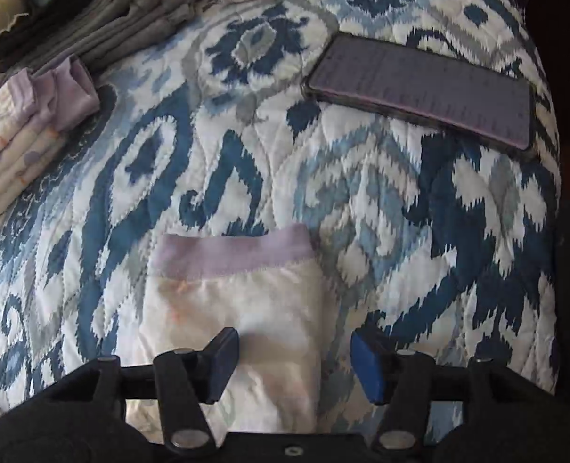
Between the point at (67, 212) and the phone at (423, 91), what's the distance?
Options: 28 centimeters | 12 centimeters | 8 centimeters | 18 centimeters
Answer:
28 centimeters
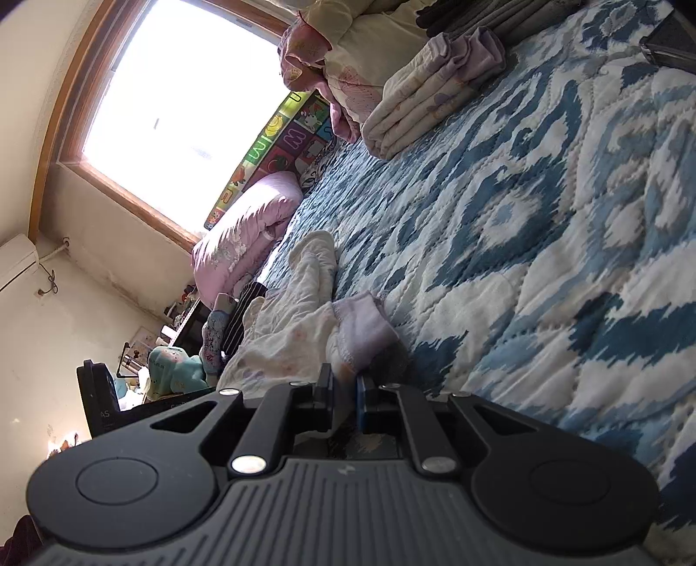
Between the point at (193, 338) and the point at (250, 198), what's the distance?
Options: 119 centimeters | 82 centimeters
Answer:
119 centimeters
